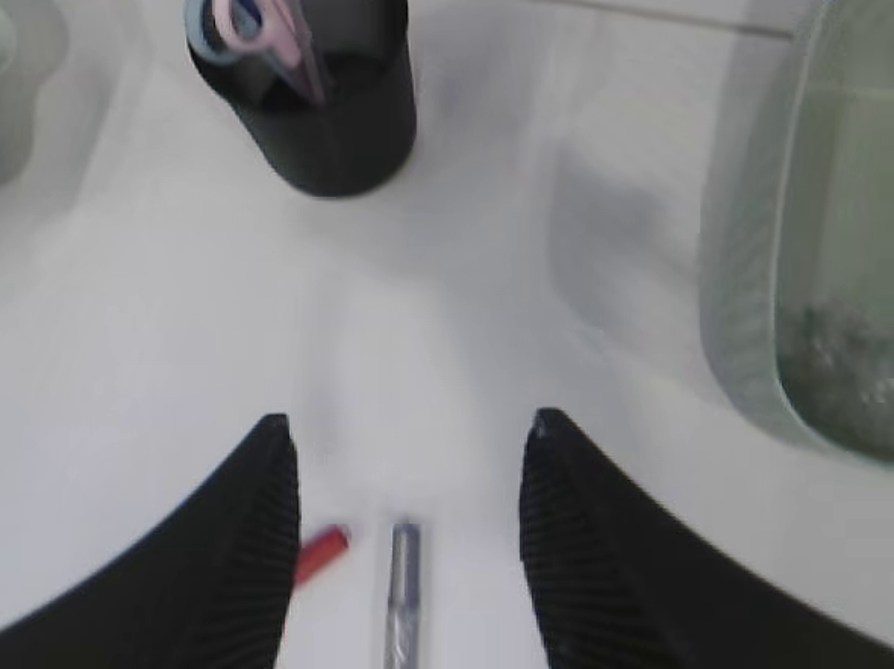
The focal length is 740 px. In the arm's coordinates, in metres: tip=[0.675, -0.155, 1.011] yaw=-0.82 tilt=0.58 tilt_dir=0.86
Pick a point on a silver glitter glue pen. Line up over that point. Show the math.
Silver glitter glue pen: at (406, 539)
Going straight down, the gripper lands at: (430, 402)
Offset right in the image ≈ -0.011 m
Offset up in the image ≈ -0.058 m
Image right, in the arm's axes = (cos(yaw), sin(yaw)) = (cos(-0.82), sin(-0.82)) = (0.682, -0.731)
Image up, in the arm's axes = (-sin(yaw), cos(yaw)) = (0.731, 0.682)
Move = offset right × image right + offset up × image up = -0.011 × (0.682, -0.731) + (-0.058) × (0.731, 0.682) = (-0.050, -0.032) m
Goal = tip + move = (0.675, -0.155) + (-0.050, -0.032) = (0.625, -0.187) m
Length of the move = √((-0.050)² + (-0.032)²) = 0.059 m
Already lined up (within 0.02 m)? 0.059 ≥ 0.02, so no
